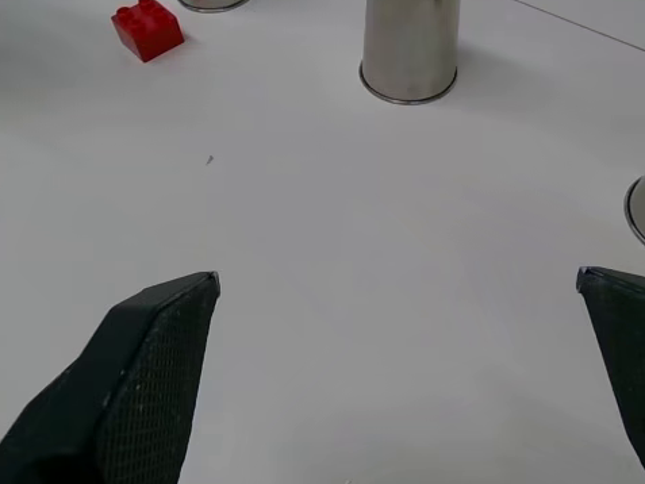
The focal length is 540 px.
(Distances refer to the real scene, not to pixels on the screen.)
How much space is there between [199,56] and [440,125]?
0.16 m

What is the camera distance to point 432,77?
305 millimetres

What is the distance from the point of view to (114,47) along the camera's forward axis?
0.35 m

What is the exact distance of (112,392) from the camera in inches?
2.48

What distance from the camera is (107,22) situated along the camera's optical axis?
365 mm

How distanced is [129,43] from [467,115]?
21.6 cm

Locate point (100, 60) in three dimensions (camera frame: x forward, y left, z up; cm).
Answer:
(34.5, 14.1, 11.6)

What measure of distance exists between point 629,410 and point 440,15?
24.6cm

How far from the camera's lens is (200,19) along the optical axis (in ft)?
1.19

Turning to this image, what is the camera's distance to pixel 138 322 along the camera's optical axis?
75 mm

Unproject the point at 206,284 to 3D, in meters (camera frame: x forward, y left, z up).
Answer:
(0.098, 0.021, -0.008)

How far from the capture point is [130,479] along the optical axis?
65 millimetres

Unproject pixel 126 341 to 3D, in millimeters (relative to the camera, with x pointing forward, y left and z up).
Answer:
(71, 26, -13)

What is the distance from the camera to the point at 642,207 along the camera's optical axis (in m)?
0.25

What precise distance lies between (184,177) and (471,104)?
0.17 m

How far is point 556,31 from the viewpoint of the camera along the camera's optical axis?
1.120 feet

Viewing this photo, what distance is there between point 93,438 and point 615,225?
10.48 inches
